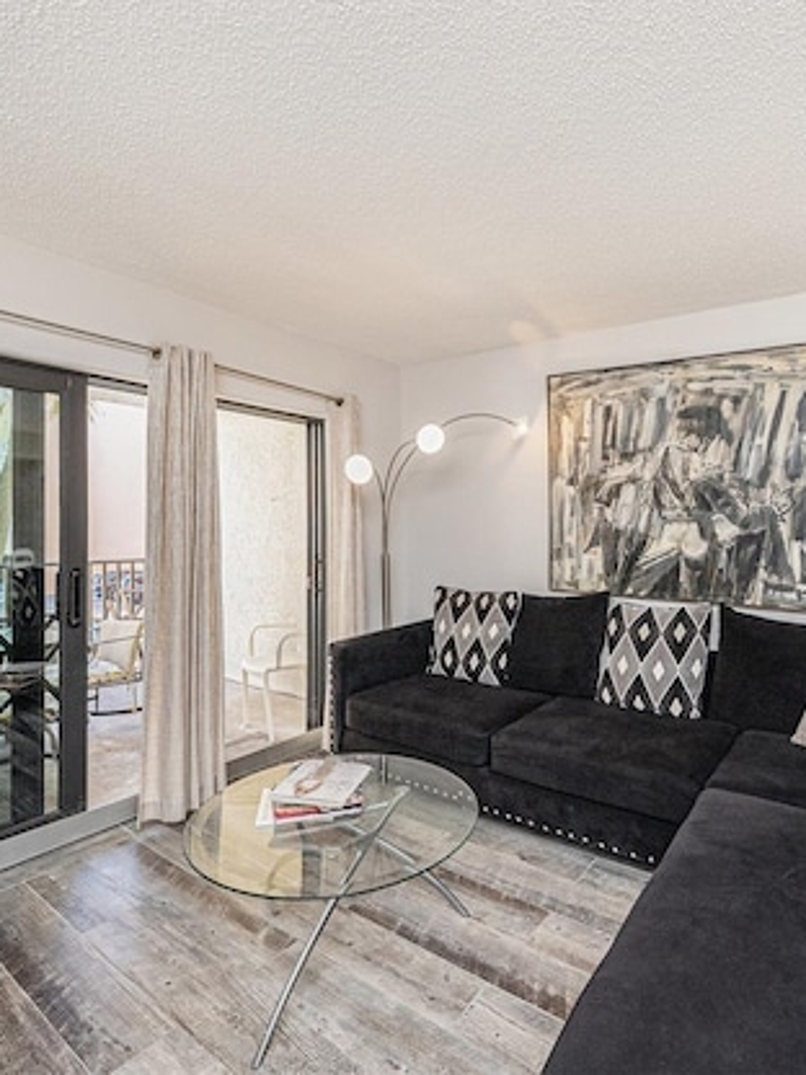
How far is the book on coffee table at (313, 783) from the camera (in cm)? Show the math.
Opposite edges: (269, 791), (356, 800)
Real size ≈ 30.1 cm
Size in pixels = √((356 - 269)² + (800 - 791)²) = 87 px
Focal length ≈ 610 px
Depth = focal length · real size / size in pixels = 610 · 30.1 / 87 = 211.0 cm
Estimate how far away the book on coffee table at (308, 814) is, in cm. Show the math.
Opposite edges: (257, 806), (362, 813)
Real size ≈ 33.1 cm
Size in pixels = √((362 - 257)² + (813 - 806)²) = 105 px
Depth = focal length · real size / size in pixels = 610 · 33.1 / 105 = 192.3 cm
